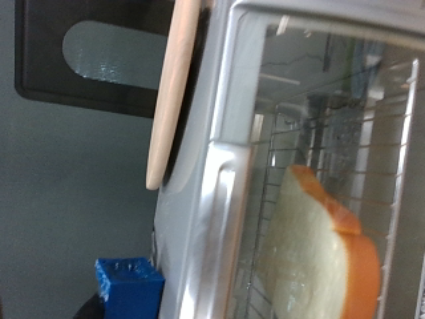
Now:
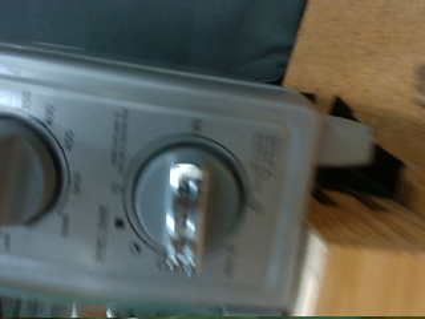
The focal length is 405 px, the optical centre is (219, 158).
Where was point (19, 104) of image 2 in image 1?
out of view
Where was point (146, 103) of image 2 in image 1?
out of view
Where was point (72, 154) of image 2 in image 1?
out of view
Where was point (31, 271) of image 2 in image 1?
[383, 17]
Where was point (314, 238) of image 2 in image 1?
out of view
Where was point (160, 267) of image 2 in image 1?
out of view
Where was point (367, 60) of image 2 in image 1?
out of view
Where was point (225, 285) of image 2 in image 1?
out of view
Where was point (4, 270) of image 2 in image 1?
[367, 16]
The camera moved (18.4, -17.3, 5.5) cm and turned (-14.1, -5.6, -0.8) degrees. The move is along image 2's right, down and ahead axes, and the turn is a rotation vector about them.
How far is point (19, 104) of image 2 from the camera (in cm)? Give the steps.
Same point in image 1: out of view, so can't triangulate
Estimated depth ≈ 13.1 cm
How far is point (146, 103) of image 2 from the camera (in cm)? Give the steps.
Same point in image 1: out of view, so can't triangulate
Estimated depth ≈ 13.3 cm
